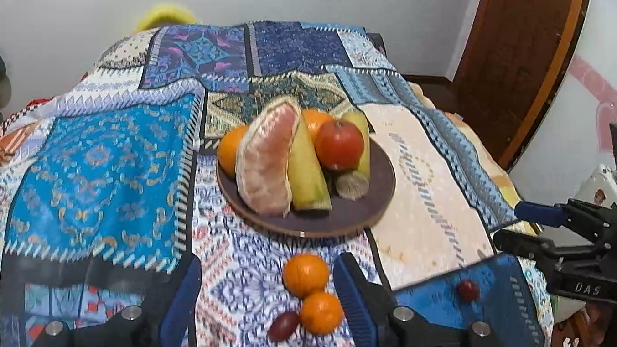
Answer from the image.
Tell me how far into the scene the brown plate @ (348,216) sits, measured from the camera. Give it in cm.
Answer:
26.1 centimeters
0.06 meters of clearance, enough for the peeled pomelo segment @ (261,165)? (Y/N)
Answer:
Y
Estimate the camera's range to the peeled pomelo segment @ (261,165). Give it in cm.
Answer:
23.9 centimeters
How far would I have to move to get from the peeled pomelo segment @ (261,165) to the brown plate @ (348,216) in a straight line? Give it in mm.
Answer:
97 millimeters
